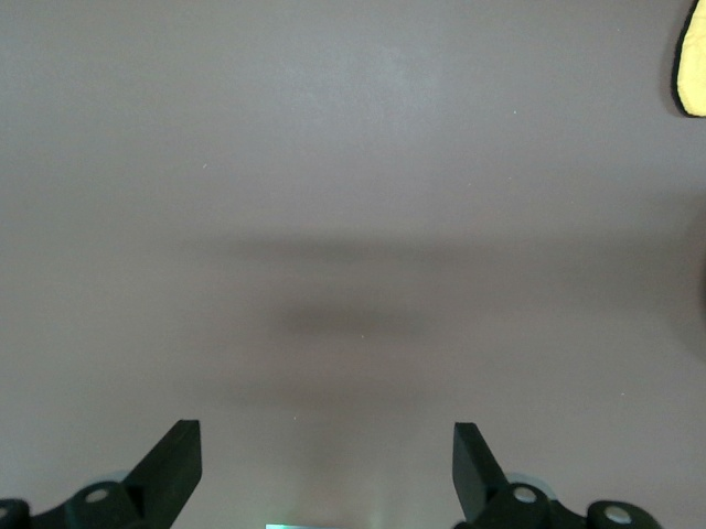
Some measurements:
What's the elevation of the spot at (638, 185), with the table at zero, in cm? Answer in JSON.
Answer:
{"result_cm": 0.0}
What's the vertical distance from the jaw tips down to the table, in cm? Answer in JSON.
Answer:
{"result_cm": 38.2}
